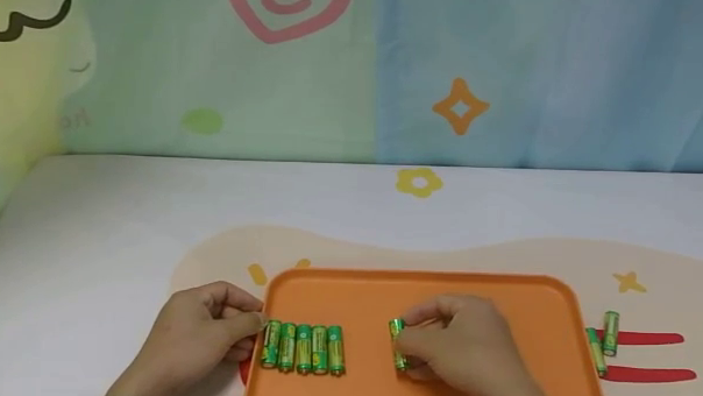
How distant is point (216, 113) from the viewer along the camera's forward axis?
682 mm

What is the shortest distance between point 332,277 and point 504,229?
0.203 metres

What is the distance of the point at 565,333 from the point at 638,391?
3.12 inches

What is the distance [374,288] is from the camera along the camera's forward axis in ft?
1.863

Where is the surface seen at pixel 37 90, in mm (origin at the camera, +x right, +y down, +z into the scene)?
(-319, -122, 614)

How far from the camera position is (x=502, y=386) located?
39.2 cm

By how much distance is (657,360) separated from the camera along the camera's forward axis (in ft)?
1.674

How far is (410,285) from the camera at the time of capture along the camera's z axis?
571 mm

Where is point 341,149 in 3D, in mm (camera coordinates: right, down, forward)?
(-12, -65, 703)

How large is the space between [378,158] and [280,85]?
15.5cm

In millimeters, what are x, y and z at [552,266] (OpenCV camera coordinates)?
(212, 81, 592)

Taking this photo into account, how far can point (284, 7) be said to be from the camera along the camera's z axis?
0.572 meters

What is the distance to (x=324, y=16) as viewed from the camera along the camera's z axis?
58.0 centimetres

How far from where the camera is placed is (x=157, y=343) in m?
0.461

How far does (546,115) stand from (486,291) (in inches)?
9.69

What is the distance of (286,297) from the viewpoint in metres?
0.560

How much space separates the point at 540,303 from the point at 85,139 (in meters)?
0.570
